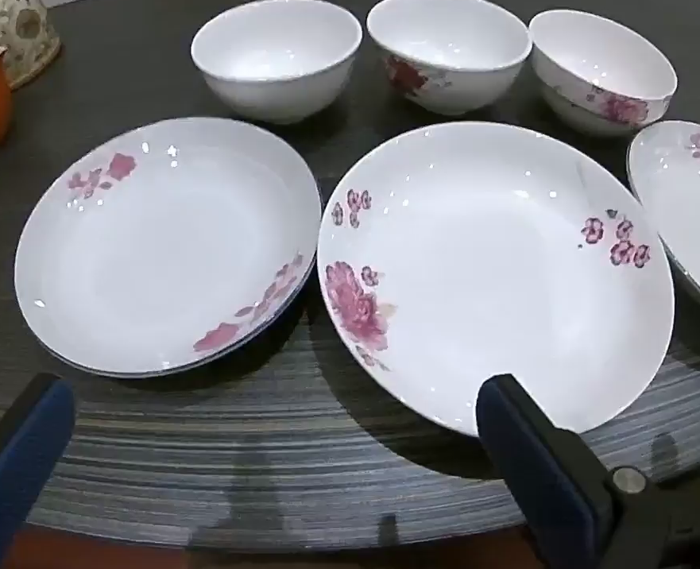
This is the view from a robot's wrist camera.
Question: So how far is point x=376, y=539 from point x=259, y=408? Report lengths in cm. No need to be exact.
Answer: 8

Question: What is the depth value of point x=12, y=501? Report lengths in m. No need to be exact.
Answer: 0.06

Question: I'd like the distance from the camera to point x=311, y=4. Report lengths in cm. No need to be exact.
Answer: 32

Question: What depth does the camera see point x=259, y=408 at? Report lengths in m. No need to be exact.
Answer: 0.22

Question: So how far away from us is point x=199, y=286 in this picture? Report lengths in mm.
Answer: 245

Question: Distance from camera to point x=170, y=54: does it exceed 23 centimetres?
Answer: Yes

